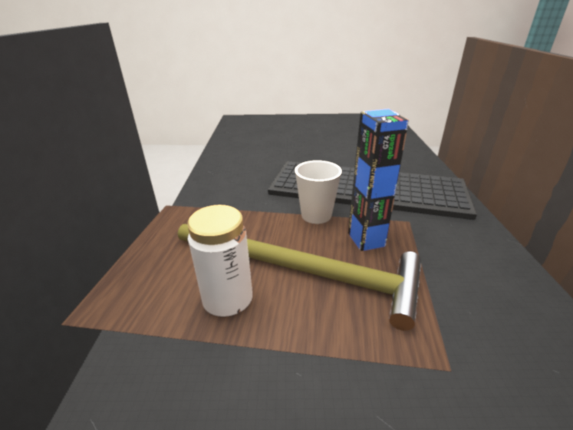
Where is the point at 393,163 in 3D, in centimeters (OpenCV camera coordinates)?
(13.4, -6.5, 41.3)

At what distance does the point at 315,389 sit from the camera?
0.312m

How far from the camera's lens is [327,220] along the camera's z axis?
54.8 cm

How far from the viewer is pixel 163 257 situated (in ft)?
1.568

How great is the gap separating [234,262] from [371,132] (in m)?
0.221

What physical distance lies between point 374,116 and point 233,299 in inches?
10.65

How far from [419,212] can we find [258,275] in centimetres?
30.0

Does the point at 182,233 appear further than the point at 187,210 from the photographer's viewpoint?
No

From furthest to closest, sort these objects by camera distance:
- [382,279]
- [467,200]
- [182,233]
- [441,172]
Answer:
[441,172]
[467,200]
[182,233]
[382,279]

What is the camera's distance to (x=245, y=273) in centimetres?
36.6

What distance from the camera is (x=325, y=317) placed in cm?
38.2

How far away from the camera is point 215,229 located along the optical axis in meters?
0.326

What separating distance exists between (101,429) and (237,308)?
159 millimetres

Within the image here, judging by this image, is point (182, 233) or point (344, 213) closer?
point (182, 233)

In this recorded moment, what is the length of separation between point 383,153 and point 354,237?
0.469ft

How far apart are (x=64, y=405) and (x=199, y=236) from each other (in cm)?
19.4

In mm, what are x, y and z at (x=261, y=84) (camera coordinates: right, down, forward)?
(-208, -1069, 2738)

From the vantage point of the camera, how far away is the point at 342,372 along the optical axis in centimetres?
32.6

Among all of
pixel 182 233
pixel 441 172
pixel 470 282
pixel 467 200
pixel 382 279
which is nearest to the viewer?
pixel 382 279

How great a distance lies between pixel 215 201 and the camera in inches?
23.98

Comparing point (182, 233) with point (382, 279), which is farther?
point (182, 233)

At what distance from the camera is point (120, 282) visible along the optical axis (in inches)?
17.22

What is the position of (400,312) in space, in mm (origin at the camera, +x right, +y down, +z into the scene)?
(122, 104, 353)
